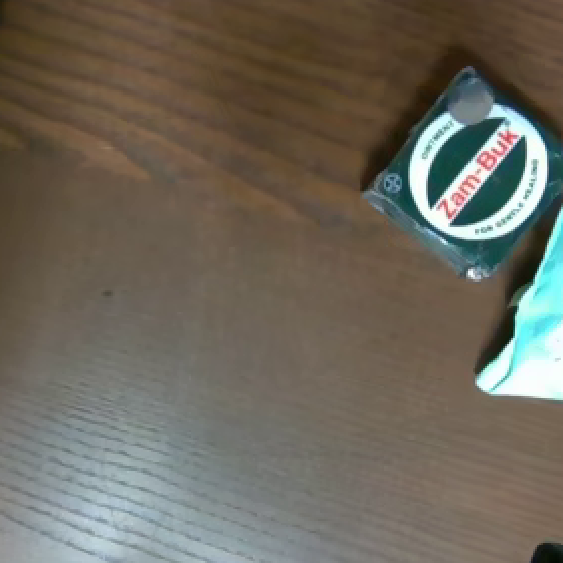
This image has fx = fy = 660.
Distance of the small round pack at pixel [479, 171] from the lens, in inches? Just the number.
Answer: 10
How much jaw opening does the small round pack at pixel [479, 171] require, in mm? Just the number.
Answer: 62
